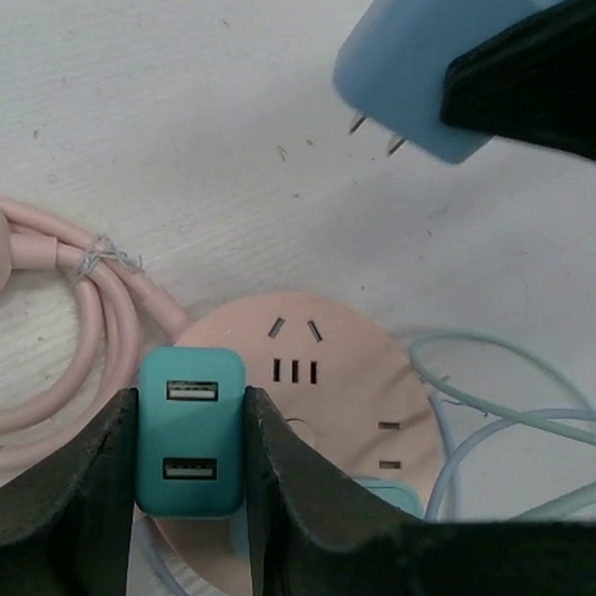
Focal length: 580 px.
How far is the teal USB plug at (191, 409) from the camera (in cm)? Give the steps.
Actual span ~ 3.9 cm
Endpoints: (188, 516), (193, 348)
Span in the image = sqrt((193 - 188)**2 + (516 - 348)**2) = 168 px
Distance = focal length * actual span / span in the image = 580 * 3.9 / 168 = 13.5 cm
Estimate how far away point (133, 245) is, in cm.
21.9
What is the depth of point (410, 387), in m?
0.197
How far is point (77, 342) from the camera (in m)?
0.204
